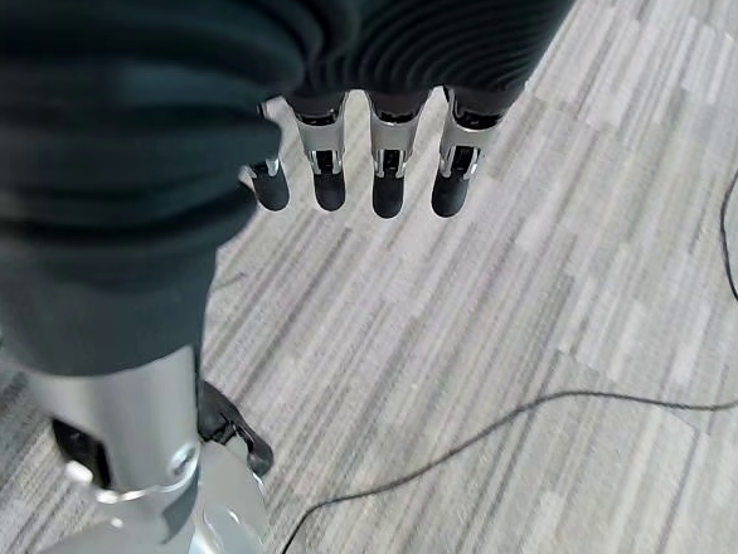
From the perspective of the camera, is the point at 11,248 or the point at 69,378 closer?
the point at 11,248

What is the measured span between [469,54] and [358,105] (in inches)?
29.35

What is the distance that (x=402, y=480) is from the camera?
1.948 feet

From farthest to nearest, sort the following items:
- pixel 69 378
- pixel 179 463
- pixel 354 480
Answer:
pixel 354 480 > pixel 179 463 > pixel 69 378

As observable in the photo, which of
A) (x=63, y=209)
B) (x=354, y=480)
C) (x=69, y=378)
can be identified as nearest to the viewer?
(x=63, y=209)

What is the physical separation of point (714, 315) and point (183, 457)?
3.001 feet

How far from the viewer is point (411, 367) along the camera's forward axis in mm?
643

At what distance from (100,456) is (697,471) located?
0.857 meters

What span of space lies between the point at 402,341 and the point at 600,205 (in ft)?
1.529

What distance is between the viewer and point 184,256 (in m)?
0.060

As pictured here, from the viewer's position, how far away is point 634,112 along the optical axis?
2.759 feet

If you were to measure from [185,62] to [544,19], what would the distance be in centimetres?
5.7

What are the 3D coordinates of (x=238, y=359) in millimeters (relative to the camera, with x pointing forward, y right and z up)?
(598, -200, -127)

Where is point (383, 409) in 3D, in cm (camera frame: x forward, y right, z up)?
(61.8, 2.3, -21.1)

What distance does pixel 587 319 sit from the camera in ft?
2.322

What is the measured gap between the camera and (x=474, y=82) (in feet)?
0.265

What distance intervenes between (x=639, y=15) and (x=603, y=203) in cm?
46.7

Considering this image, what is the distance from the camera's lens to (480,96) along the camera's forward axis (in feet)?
0.285

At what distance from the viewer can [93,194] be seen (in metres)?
0.052

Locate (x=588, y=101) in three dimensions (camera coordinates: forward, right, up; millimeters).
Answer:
(836, 440, 350)

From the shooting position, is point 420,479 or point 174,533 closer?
point 174,533

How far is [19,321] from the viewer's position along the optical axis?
8.4 centimetres

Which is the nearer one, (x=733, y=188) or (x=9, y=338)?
(x=9, y=338)
